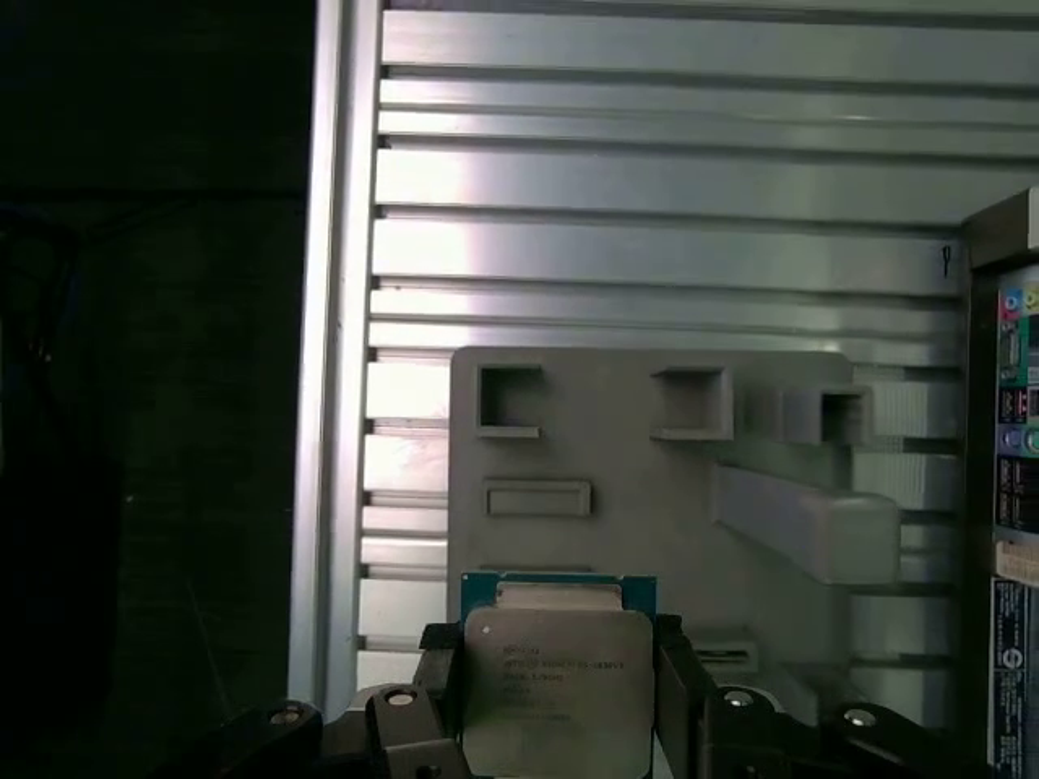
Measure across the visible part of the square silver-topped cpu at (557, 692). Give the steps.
Physical span ≈ 4.1 cm
Edge pixels: (472, 692), (654, 694)
Span in pixels = √((654 − 472)² + (694 − 692)²) = 182 px
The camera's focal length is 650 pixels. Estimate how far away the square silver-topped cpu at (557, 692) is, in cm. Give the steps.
Distance from the camera = focal length × physical span ÷ span in pixels = 650 × 4.1 ÷ 182 = 14.6 cm
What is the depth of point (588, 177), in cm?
35.9
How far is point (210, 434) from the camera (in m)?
1.194
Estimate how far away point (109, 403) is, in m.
1.199
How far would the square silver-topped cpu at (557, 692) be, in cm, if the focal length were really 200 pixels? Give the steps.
Distance from the camera = focal length × physical span ÷ span in pixels = 200 × 4.1 ÷ 182 = 4.5 cm
